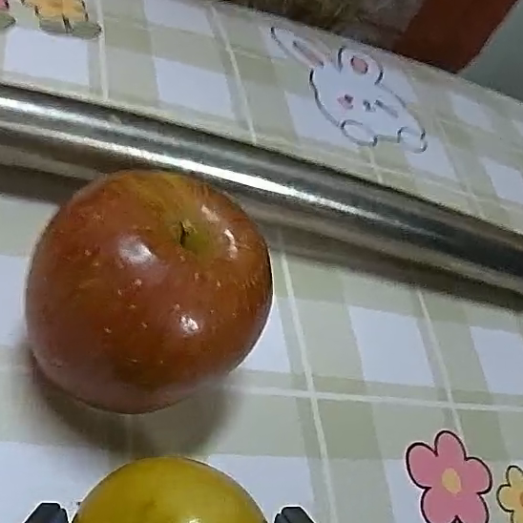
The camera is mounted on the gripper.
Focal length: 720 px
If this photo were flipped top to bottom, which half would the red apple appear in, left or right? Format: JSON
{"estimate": "left"}
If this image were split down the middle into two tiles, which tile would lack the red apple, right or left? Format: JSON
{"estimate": "right"}
